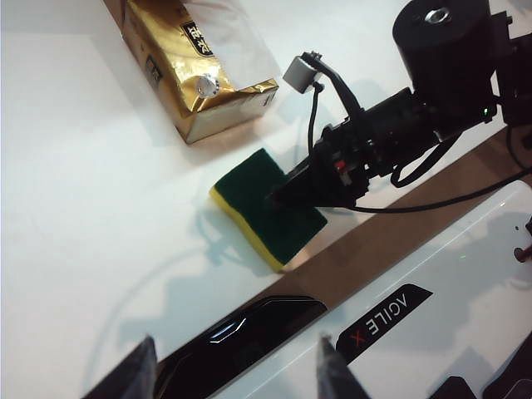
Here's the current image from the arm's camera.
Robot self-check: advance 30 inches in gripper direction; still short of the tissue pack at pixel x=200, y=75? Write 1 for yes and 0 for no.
0
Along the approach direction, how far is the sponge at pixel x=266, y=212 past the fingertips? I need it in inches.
Approx. 9.8 inches.
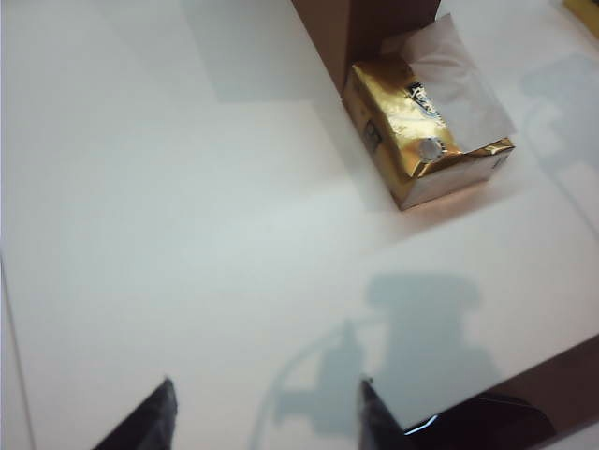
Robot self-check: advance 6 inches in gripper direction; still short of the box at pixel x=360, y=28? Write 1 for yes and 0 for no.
1
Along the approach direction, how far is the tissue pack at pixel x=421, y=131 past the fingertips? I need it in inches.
Approx. 11.6 inches.
